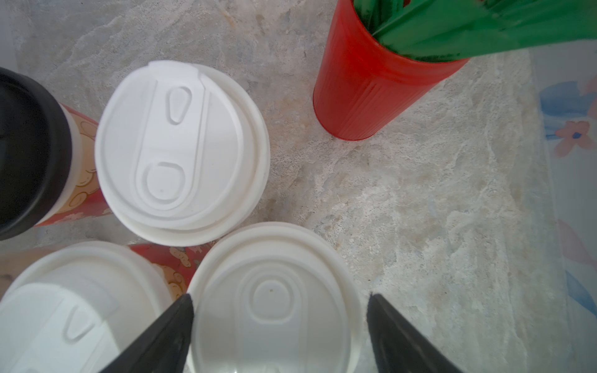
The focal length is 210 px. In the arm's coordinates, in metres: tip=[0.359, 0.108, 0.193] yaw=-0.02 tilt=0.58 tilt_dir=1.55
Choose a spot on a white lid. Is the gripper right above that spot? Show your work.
White lid: pixel (278, 314)
Where the gripper would land: (286, 305)
Offset right in the image: about -0.004 m
Offset up in the image: about 0.000 m
Image right, in the arm's axes = (cos(yaw), sin(yaw)) = (cos(-0.02), sin(-0.02)) = (1.000, -0.020)
Image up, in the arm's axes = (-sin(yaw), cos(yaw)) = (0.020, 1.000)
Move = offset right * image right + offset up * image up = -0.004 * (1.000, -0.020) + 0.000 * (0.020, 1.000) = (-0.004, 0.000) m
Goal = tip + move = (0.359, 0.108) + (-0.004, 0.000) = (0.355, 0.108) m
Distance to move = sqrt((-0.004)^2 + 0.000^2) = 0.004 m
Lined up (within 0.02 m)? 0.004 < 0.02, so yes
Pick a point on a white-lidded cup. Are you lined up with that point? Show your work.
White-lidded cup: pixel (183, 140)
Where the gripper would land: (286, 305)
Offset right in the image: about -0.049 m
Offset up in the image: about 0.071 m
Image right, in the arm's axes = (cos(yaw), sin(yaw)) = (cos(-0.02), sin(-0.02)) = (1.000, -0.020)
Image up, in the arm's axes = (-sin(yaw), cos(yaw)) = (0.020, 1.000)
Move = offset right * image right + offset up * image up = -0.049 * (1.000, -0.020) + 0.071 * (0.020, 1.000) = (-0.048, 0.072) m
Goal = tip + move = (0.359, 0.108) + (-0.048, 0.072) = (0.311, 0.180) m
Distance to move = sqrt((-0.048)^2 + 0.072^2) = 0.087 m
Lined up (within 0.02 m)? 0.087 >= 0.02, so no
